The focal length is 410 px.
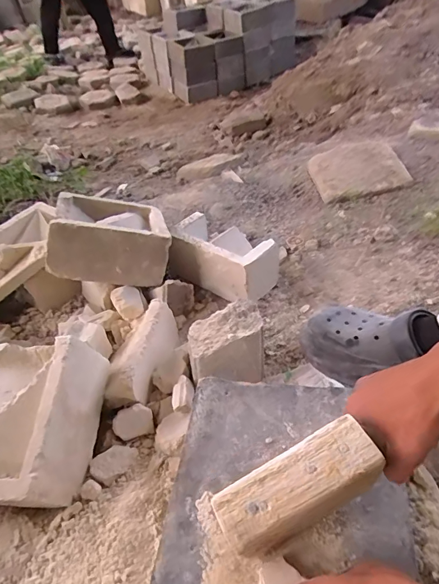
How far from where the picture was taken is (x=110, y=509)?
1.537 feet

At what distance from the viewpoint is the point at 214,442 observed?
18.96 inches

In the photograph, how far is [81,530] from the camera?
1.505 feet

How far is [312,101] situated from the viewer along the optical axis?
174.2cm

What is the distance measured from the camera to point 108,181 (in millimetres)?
1710

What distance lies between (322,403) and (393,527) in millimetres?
145

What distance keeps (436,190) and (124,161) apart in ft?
4.473

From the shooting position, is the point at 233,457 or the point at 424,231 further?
the point at 424,231

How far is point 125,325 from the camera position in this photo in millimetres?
707

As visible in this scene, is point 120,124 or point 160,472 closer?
point 160,472

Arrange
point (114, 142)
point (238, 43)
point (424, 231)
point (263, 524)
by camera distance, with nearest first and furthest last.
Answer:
1. point (263, 524)
2. point (424, 231)
3. point (114, 142)
4. point (238, 43)

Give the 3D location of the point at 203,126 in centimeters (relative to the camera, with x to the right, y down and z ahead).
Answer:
(-8.0, -82.5, 204.6)

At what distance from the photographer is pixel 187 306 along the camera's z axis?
74.6 centimetres

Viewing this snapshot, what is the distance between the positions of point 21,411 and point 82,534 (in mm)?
167

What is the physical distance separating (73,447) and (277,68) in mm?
2703

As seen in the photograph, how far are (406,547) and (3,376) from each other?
20.46 inches

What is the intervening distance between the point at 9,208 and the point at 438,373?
105.6 cm

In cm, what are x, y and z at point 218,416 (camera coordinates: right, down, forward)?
(-0.1, 15.3, 50.4)

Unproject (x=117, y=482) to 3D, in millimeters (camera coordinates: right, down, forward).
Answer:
(-126, 235, 507)

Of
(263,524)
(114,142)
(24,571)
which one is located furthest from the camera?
(114,142)

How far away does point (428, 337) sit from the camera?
0.541 meters

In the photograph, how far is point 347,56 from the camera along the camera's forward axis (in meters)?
1.724

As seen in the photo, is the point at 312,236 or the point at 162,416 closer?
the point at 162,416
